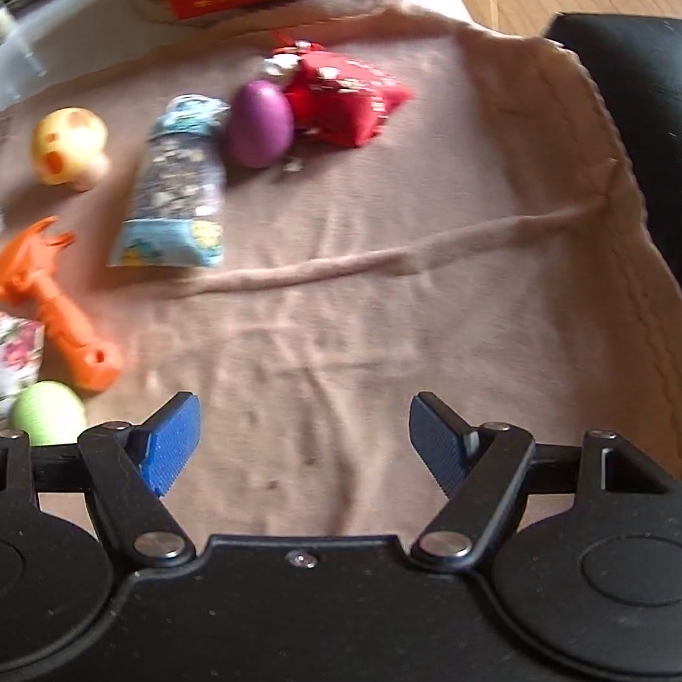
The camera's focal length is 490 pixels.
The picture puts the beige cloth at column 475, row 256 at a depth of 276 mm.
The estimated width of the purple egg at column 259, row 134 is 41 mm.
In camera coordinates, the mushroom toy at column 67, row 145 has a depth of 288 mm.
